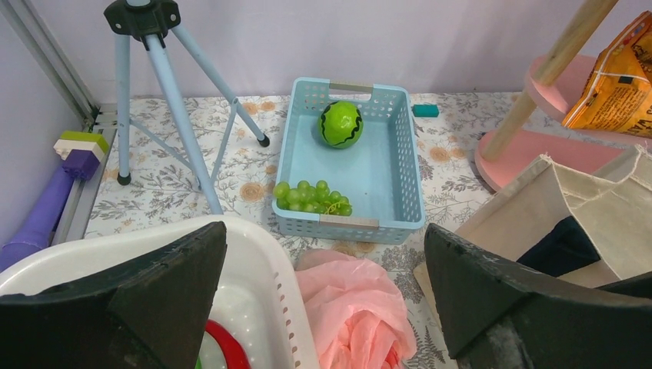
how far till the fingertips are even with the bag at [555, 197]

The approach depth from the fingertips to the bag at [555, 197] is about 3.6 inches.

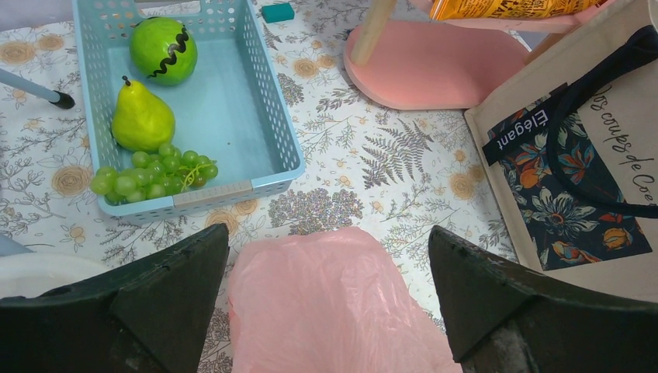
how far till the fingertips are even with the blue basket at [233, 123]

The approach depth from the fingertips to the blue basket at [233, 123] is about 11.5 inches.

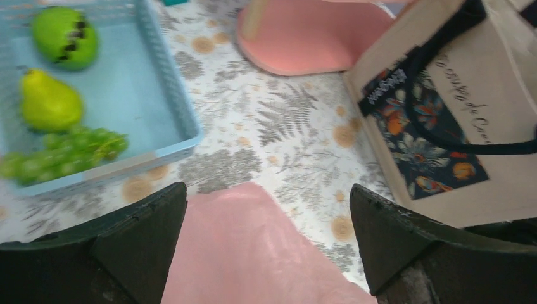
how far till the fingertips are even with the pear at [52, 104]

The approach depth from the fingertips to the pear at [52, 104] is about 7.1 inches.

